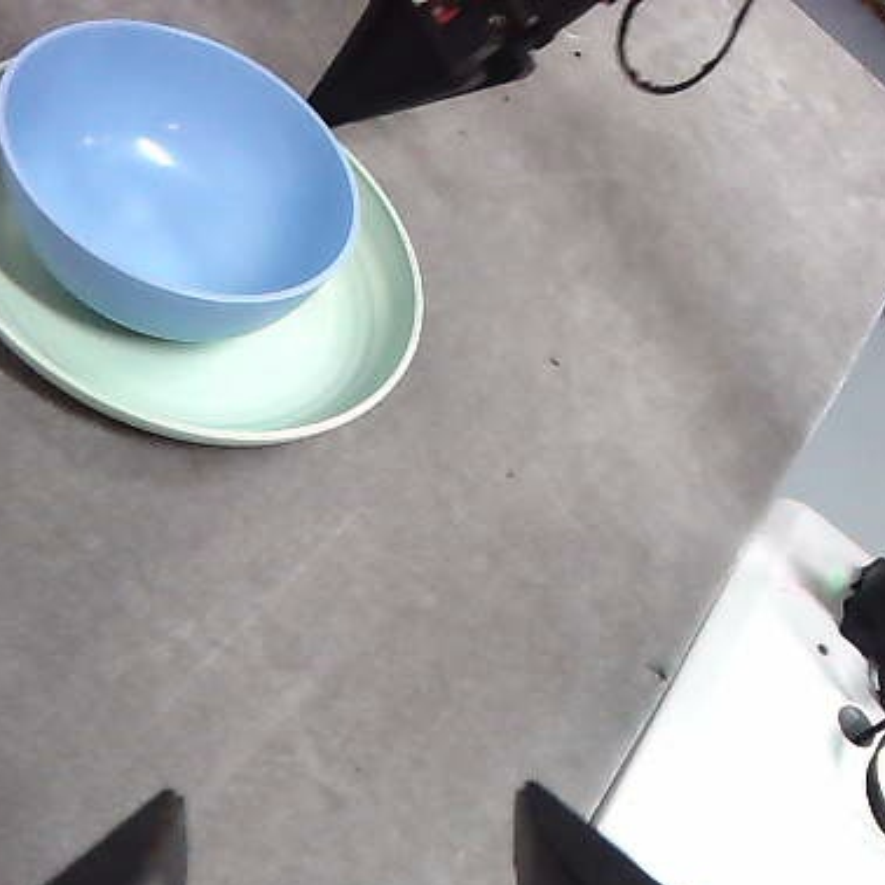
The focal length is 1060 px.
Operator: After going 0.24 m forward, am I still short of the blue bowl at (183, 193)?
A: No
B: Yes
Robot: B: Yes
Operator: Operator question: is the green plate at (324, 364) to the gripper's left in this view?
A: Yes
B: No
Robot: A: Yes
Operator: what depth is the green plate at (324, 364) at
A: 1.195 m
B: 0.276 m
C: 0.450 m
D: 0.733 m
Robot: C: 0.450 m
Operator: Gripper needs to go left or right to reach the blue bowl at (183, 193)?
A: left
B: right
Robot: A: left
Operator: Which way, up or down in its own camera frame, should the end effector shift to point directly at the blue bowl at (183, 193)?
A: up
B: down
Robot: A: up
